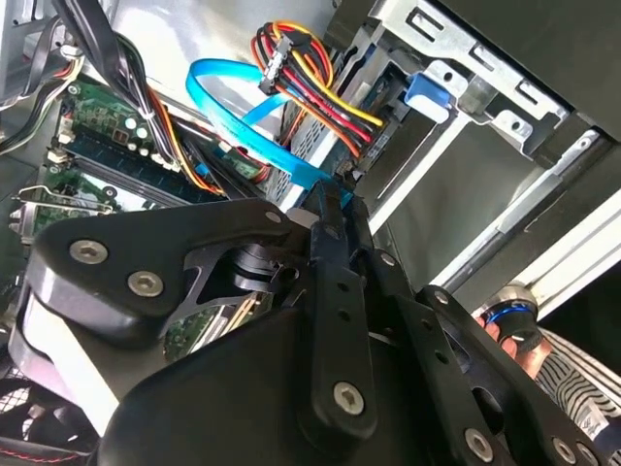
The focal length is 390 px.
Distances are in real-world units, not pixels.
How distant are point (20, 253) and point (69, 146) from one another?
0.157m

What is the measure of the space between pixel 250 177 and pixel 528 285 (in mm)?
345

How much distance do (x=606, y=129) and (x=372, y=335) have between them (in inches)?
4.56

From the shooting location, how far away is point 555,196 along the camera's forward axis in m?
0.153

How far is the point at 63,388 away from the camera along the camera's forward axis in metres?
0.073

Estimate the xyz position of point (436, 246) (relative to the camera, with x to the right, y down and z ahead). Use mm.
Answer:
(77, 9, 233)

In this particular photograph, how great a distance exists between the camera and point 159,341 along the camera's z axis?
72mm

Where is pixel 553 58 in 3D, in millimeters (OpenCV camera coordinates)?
(77, -54, 120)

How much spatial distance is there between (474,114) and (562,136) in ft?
0.106

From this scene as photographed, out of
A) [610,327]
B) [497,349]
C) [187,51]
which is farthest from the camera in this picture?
[610,327]

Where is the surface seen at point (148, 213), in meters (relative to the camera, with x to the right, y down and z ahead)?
(-0.037, -0.004, 0.088)

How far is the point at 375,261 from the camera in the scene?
123 millimetres

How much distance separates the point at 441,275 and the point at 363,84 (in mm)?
95

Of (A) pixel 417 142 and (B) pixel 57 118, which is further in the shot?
(B) pixel 57 118

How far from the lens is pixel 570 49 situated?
0.388ft

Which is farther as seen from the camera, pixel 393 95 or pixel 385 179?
pixel 385 179

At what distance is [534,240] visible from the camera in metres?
0.163

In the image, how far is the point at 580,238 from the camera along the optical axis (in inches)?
15.40

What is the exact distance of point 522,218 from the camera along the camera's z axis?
16.2cm

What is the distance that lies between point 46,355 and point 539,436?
0.329 feet

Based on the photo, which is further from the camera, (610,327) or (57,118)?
(610,327)

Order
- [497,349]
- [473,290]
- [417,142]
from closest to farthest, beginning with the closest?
[497,349] → [417,142] → [473,290]

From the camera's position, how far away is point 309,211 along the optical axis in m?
0.138
